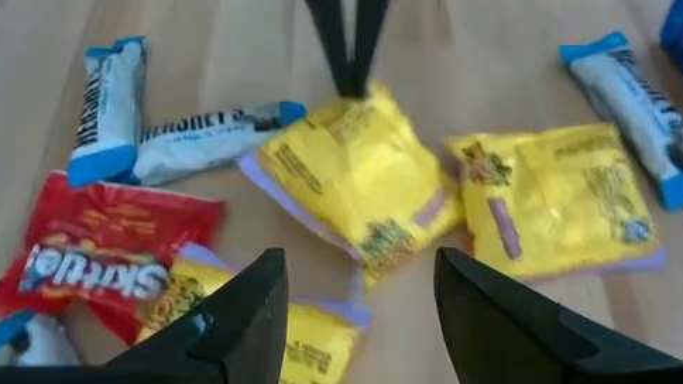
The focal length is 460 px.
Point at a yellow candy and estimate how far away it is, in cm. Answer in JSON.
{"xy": [559, 218], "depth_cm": 17.5}
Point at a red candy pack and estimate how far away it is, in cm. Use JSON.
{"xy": [107, 233], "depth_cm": 19.0}
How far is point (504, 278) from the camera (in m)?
0.09
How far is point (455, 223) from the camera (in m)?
0.19
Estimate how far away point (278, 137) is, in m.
0.18
